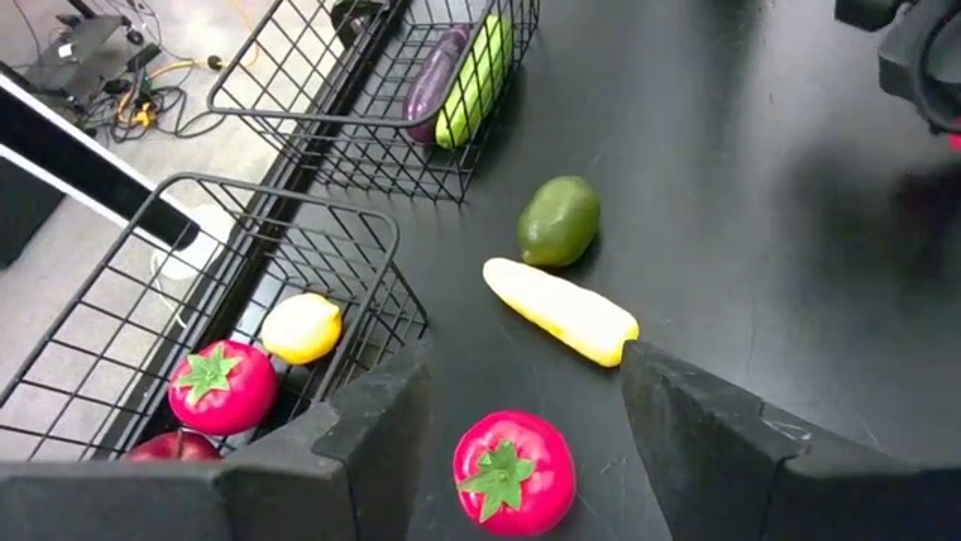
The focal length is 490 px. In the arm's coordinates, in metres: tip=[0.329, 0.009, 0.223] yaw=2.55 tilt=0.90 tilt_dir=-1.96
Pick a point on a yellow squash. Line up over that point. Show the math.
Yellow squash: pixel (565, 308)
Spot straight below the gripper: (593, 485)
Offset right in the image ~ -0.005 m
Offset up in the image ~ 0.104 m
Image right, in the arm's axes = (cos(yaw), sin(yaw)) = (cos(2.55), sin(2.55)) = (-0.830, 0.558)
Image up, in the arm's axes = (-sin(yaw), cos(yaw)) = (-0.558, -0.830)
Move = offset right * image right + offset up * image up = -0.005 * (-0.830, 0.558) + 0.104 * (-0.558, -0.830) = (-0.054, -0.089) m
New position = tip + move = (0.329, 0.009) + (-0.054, -0.089) = (0.275, -0.080) m
Length of the move = sqrt((-0.054)**2 + (-0.089)**2) = 0.104 m
Lined up already (within 0.02 m)? 0.104 >= 0.02, so no
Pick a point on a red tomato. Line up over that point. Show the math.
Red tomato: pixel (515, 478)
Spot straight below the gripper: (593, 485)
Offset right in the image ~ -0.037 m
Offset up in the image ~ -0.003 m
Image right, in the arm's axes = (cos(yaw), sin(yaw)) = (cos(2.55), sin(2.55)) = (-0.830, 0.558)
Image up, in the arm's axes = (-sin(yaw), cos(yaw)) = (-0.558, -0.830)
Move = offset right * image right + offset up * image up = -0.037 * (-0.830, 0.558) + (-0.003) * (-0.558, -0.830) = (0.032, -0.018) m
New position = tip + move = (0.329, 0.009) + (0.032, -0.018) = (0.361, -0.009) m
Length of the move = sqrt(0.032**2 + (-0.018)**2) = 0.037 m
Lined up already (within 0.02 m)? 0.037 >= 0.02, so no
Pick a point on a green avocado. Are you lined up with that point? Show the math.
Green avocado: pixel (559, 223)
Spot straight below the gripper: (593, 485)
Offset right in the image ~ -0.003 m
Offset up in the image ~ 0.166 m
Image right, in the arm's axes = (cos(yaw), sin(yaw)) = (cos(2.55), sin(2.55)) = (-0.830, 0.558)
Image up, in the arm's axes = (-sin(yaw), cos(yaw)) = (-0.558, -0.830)
Move = offset right * image right + offset up * image up = -0.003 * (-0.830, 0.558) + 0.166 * (-0.558, -0.830) = (-0.090, -0.139) m
New position = tip + move = (0.329, 0.009) + (-0.090, -0.139) = (0.239, -0.130) m
Length of the move = sqrt((-0.090)**2 + (-0.139)**2) = 0.166 m
Lined up (within 0.02 m)? 0.166 >= 0.02, so no
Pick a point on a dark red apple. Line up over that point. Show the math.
Dark red apple: pixel (174, 445)
Spot straight below the gripper: (593, 485)
Offset right in the image ~ -0.280 m
Offset up in the image ~ 0.028 m
Image right, in the arm's axes = (cos(yaw), sin(yaw)) = (cos(2.55), sin(2.55)) = (-0.830, 0.558)
Image up, in the arm's axes = (-sin(yaw), cos(yaw)) = (-0.558, -0.830)
Move = offset right * image right + offset up * image up = -0.280 * (-0.830, 0.558) + 0.028 * (-0.558, -0.830) = (0.217, -0.179) m
New position = tip + move = (0.329, 0.009) + (0.217, -0.179) = (0.546, -0.170) m
Length of the move = sqrt(0.217**2 + (-0.179)**2) = 0.281 m
Lined up already (within 0.02 m)? 0.281 >= 0.02, so no
